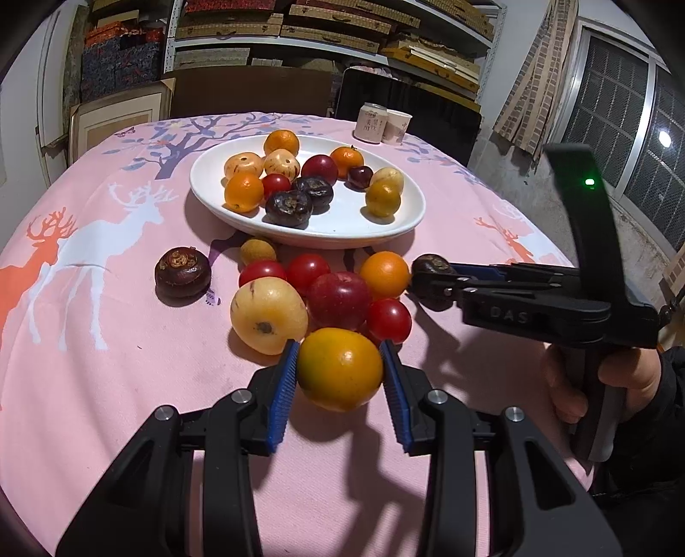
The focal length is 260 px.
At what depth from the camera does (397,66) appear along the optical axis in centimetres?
111.1

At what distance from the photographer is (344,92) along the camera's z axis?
108.8cm

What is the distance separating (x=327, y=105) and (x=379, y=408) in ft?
4.799

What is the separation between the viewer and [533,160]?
1.143 m

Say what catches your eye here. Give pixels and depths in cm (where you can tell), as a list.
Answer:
- red plum [339, 300]: 14.5 cm
- yellow-orange citrus [341, 374]: 10.0 cm
- pink tablecloth [129, 364]: 11.0 cm
- pale yellow fruit [269, 315]: 12.8 cm
- dark water chestnut [183, 271]

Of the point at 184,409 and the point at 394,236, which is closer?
the point at 184,409

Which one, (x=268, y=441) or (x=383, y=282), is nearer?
(x=268, y=441)

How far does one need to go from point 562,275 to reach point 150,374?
273 mm

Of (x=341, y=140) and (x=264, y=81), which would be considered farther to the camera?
(x=264, y=81)

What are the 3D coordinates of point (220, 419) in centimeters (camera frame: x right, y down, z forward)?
(-3.5, 4.0, 6.4)

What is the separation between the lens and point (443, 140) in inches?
55.96

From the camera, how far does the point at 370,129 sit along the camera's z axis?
513 millimetres

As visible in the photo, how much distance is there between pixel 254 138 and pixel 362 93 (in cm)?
113.6

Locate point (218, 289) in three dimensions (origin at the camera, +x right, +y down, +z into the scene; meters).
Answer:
(-0.083, 0.005, 0.170)

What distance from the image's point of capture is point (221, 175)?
26.1cm

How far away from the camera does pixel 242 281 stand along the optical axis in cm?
15.8

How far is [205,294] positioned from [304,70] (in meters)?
1.389

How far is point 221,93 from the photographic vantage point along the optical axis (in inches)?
37.83
